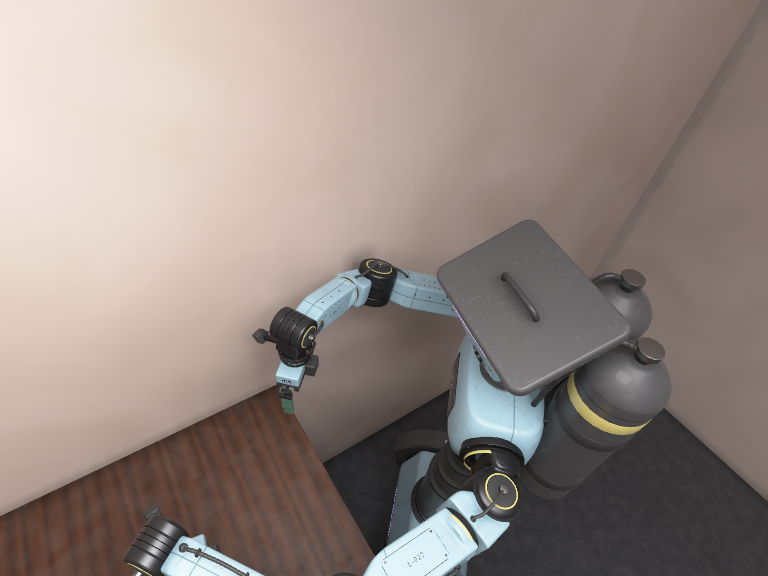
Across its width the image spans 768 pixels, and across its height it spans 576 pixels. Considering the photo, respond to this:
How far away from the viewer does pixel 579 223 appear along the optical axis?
181.6 cm

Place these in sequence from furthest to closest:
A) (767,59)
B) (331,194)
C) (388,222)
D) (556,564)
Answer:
(556,564) → (767,59) → (388,222) → (331,194)

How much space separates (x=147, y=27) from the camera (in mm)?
589

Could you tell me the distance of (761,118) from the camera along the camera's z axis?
5.238 feet

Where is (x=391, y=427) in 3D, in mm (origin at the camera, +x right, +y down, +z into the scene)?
(34, 640, 2121)

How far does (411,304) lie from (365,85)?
1.667ft

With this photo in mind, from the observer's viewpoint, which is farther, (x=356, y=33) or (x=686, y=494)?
(x=686, y=494)

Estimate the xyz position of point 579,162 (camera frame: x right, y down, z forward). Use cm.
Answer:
(62.6, -40.2, 148.1)

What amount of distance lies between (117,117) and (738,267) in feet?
6.995

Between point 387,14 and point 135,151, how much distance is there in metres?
0.456

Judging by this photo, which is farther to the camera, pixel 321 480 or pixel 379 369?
pixel 379 369

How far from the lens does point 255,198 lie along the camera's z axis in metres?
0.860

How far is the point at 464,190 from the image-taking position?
1224mm

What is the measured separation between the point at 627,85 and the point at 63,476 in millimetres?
1793

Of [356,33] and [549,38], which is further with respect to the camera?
[549,38]

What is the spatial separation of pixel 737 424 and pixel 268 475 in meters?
2.065

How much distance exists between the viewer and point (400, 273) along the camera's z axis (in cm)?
113.4

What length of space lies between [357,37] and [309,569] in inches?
42.74

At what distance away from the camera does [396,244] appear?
3.979 ft

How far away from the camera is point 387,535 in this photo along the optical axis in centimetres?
166.7

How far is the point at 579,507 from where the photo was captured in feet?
6.437

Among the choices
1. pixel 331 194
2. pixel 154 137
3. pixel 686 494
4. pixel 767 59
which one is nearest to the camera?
pixel 154 137

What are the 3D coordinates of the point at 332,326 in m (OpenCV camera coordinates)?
(-0.145, 0.108, 1.302)
